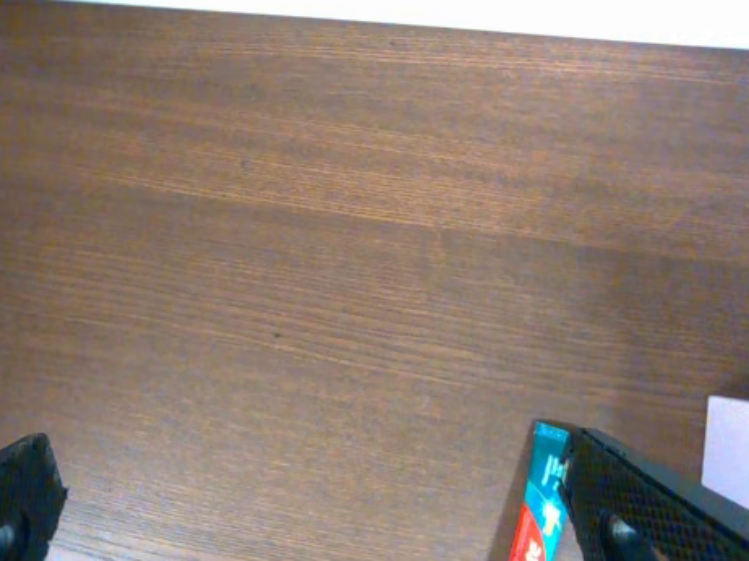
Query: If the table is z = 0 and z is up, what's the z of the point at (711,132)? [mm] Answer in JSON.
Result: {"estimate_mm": 0}
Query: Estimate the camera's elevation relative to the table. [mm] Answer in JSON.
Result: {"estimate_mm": 369}
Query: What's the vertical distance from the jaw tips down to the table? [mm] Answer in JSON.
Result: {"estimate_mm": 271}
